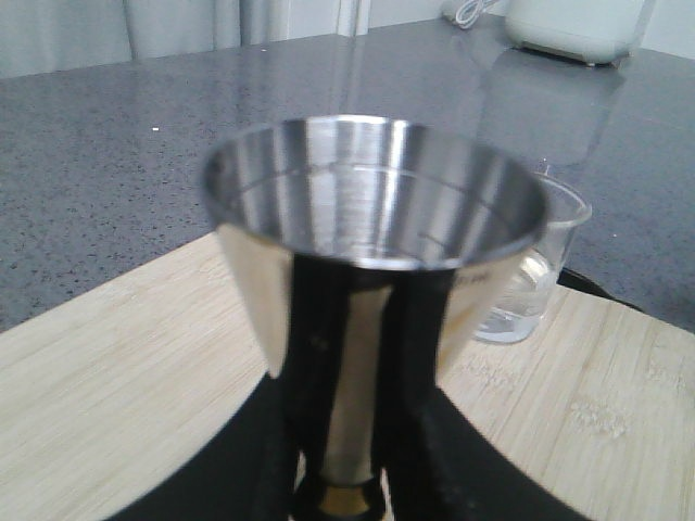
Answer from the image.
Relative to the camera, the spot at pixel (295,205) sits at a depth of 4 inches.
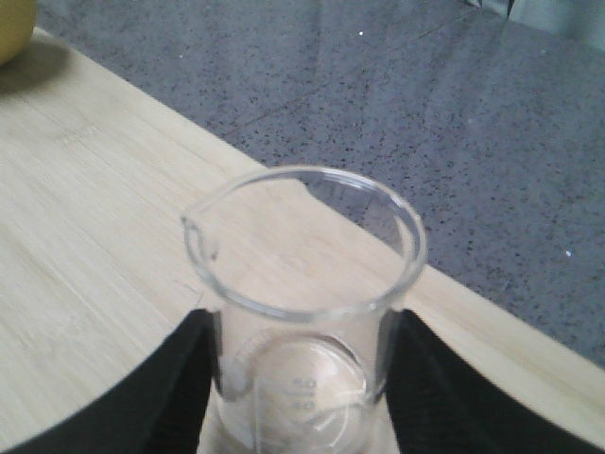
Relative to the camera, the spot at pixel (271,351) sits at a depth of 4 inches.
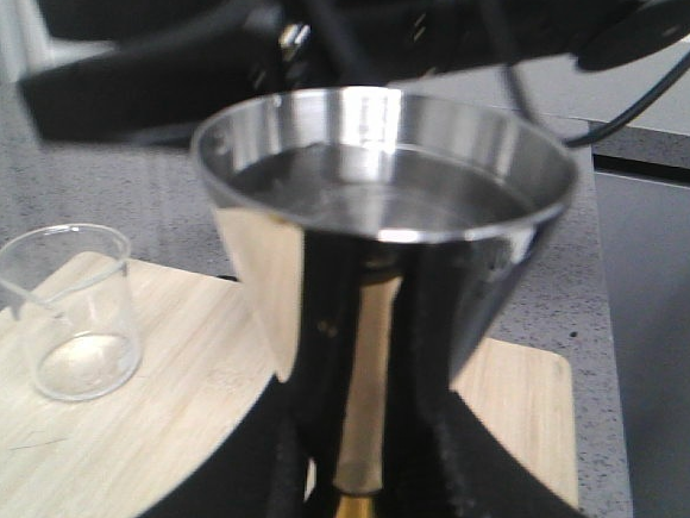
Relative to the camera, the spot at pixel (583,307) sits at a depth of 14 inches.
